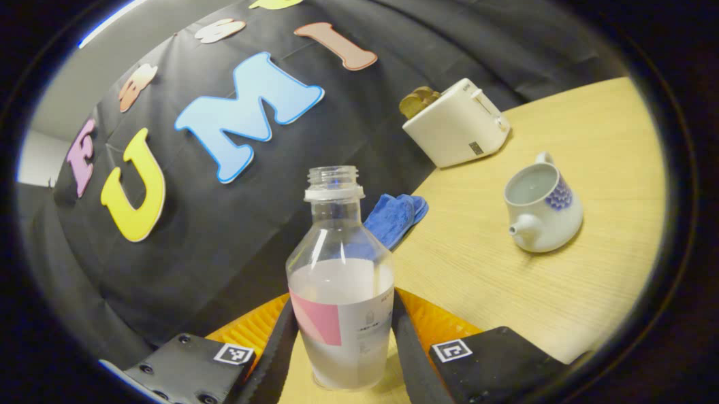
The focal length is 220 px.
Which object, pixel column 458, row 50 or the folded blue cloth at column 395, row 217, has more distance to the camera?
It would be pixel column 458, row 50.
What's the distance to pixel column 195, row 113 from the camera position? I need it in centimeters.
It's roughly 43.1 cm from the lens.
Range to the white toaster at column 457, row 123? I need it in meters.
I'd say 0.376 m.
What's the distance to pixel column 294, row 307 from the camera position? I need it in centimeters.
I'd say 10.2 cm.
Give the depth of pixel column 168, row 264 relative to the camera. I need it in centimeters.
It's about 43.4 cm away.
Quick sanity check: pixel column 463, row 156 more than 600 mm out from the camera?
No
